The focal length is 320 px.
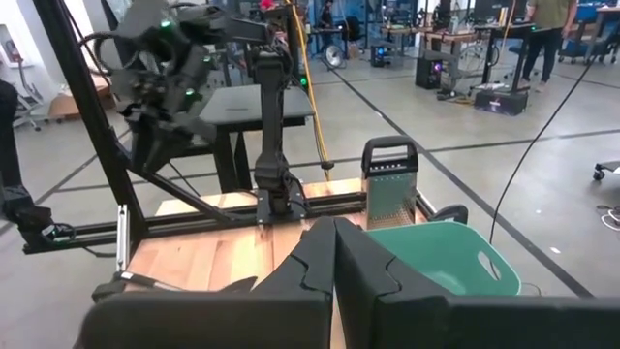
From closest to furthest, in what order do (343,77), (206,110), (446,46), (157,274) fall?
1. (157,274)
2. (206,110)
3. (446,46)
4. (343,77)

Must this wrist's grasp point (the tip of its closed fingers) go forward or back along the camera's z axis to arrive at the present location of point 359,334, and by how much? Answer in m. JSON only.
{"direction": "back", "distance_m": 0.039}

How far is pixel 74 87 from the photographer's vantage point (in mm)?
616

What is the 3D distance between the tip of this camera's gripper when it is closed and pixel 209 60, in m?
0.444

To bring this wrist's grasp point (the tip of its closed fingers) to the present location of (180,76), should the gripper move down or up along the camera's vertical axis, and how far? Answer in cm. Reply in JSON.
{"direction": "up", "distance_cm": 16.2}

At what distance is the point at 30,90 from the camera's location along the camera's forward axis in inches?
198.76

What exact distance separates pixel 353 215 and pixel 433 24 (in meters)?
5.505

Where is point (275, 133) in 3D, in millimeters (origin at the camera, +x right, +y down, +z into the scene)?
(-75, -103, 742)

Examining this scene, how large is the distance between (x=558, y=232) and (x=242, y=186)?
199.7 cm

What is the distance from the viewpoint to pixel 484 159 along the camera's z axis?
295.8cm

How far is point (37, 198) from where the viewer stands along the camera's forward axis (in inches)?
114.02

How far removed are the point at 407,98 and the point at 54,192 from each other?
4.715 meters

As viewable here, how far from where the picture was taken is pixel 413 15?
18.415ft

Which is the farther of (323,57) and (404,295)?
(323,57)

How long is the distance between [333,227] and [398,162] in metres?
0.598

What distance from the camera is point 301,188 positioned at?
0.861 meters

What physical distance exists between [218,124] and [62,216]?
227.4 cm

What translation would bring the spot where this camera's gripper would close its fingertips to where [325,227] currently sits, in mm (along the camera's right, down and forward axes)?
(-5, -3, -15)

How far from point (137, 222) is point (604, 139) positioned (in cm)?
415.4

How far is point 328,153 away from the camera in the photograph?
10.963ft

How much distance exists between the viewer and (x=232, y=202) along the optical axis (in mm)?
923

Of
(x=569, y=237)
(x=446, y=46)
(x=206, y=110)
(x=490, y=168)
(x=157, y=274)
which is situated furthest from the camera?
(x=446, y=46)

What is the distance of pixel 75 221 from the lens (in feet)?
8.184

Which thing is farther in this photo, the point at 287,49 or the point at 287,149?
the point at 287,149

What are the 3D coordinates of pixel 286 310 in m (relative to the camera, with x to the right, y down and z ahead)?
(-0.002, 0.015, 0.034)

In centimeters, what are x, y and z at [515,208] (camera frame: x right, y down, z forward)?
(150.1, 23.1, 224.2)

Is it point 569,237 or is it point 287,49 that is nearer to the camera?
point 287,49
